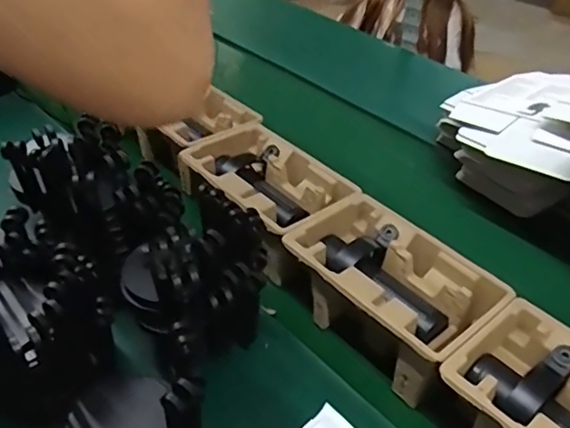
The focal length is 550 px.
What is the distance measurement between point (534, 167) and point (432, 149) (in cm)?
19.9

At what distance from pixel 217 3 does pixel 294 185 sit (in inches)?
52.83

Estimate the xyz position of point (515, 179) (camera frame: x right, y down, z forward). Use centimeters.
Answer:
(35.0, -5.3, 83.7)

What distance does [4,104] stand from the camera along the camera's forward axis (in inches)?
41.62

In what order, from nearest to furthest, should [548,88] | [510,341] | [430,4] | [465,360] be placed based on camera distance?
[465,360] < [510,341] < [548,88] < [430,4]

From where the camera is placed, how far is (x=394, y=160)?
105.8 centimetres

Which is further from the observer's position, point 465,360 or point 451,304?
point 451,304

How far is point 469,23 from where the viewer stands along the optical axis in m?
1.900

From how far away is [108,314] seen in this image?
1.747ft

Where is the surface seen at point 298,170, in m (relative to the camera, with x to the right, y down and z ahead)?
(0.018, -0.062, 0.772)

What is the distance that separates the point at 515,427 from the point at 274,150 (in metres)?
0.474

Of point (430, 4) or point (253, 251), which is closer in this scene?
point (253, 251)

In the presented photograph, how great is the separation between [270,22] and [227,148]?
1259 mm

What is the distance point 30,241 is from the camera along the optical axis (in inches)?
22.34

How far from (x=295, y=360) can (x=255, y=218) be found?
18.4 centimetres

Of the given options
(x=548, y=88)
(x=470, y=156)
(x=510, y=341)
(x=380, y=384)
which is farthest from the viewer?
(x=548, y=88)

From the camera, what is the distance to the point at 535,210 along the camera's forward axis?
0.842 m

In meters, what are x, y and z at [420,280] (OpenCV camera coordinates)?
(0.156, 0.077, 0.636)

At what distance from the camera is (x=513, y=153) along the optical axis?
83.2 cm

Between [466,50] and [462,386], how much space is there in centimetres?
169.7

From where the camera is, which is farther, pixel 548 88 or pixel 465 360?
pixel 548 88

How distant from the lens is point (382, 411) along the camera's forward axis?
654 mm

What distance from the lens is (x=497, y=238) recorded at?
962mm
